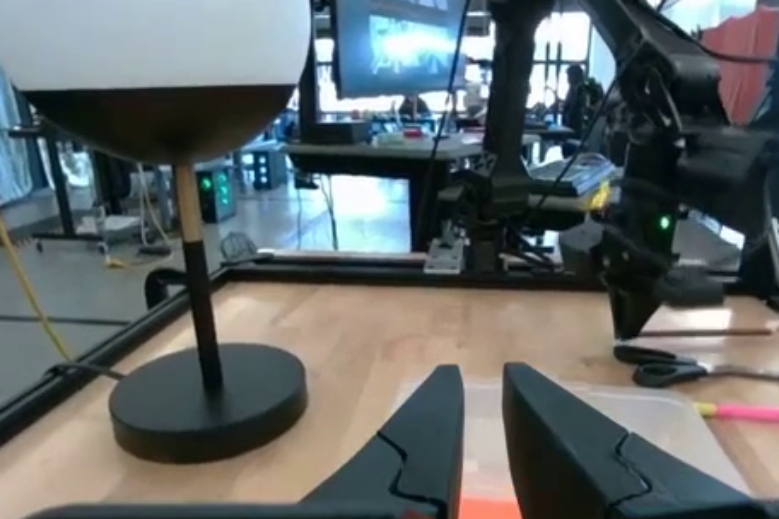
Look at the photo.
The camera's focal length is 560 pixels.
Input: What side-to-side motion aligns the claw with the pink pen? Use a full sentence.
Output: Measured left/right from the fingertips, the pink pen sits 24.0 cm right.
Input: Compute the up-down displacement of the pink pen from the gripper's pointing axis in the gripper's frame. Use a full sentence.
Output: On the wrist cam picture, the pink pen is away from where the fingers aim, vertically, by 20.3 cm down.
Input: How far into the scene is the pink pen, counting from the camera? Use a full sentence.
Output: The pink pen sits 46.0 cm from the camera.
